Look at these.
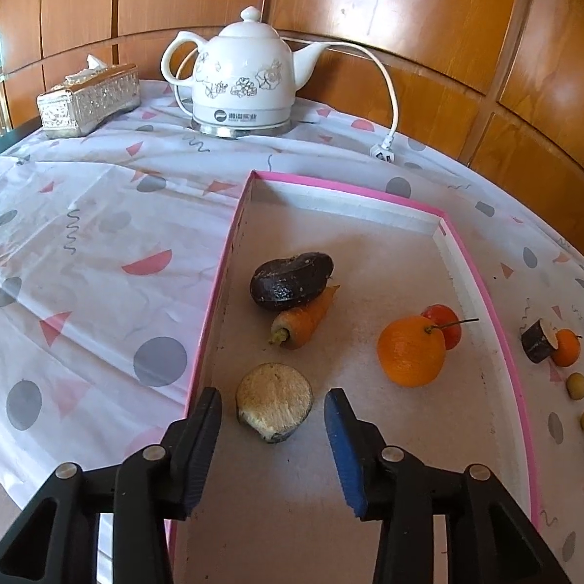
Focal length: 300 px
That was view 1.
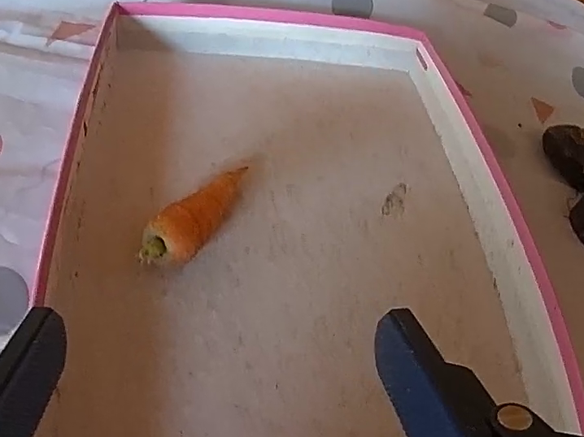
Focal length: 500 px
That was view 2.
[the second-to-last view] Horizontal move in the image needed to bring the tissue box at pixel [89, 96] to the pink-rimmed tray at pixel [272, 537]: right.
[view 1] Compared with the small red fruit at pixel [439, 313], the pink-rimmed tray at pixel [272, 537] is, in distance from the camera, closer.
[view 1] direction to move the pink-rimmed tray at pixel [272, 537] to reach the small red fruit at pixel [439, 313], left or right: right
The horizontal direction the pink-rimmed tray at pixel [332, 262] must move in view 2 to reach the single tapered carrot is left.
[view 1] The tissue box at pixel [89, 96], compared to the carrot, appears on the left side in the image.
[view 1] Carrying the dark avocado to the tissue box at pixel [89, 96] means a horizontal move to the left in the frame.
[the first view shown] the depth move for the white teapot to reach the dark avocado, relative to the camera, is closer
